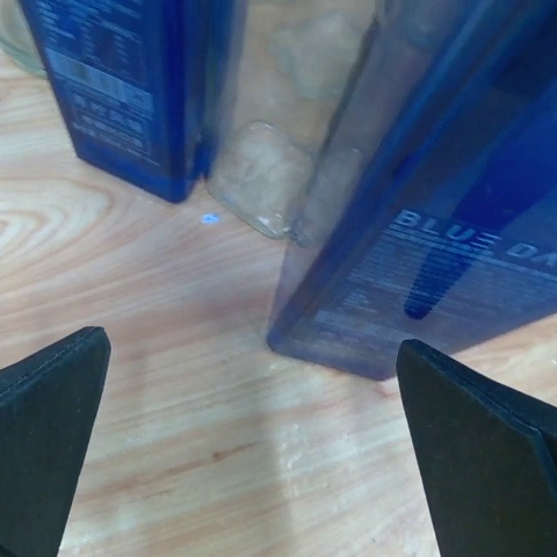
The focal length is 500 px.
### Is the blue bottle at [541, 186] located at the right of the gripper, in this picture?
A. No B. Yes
B

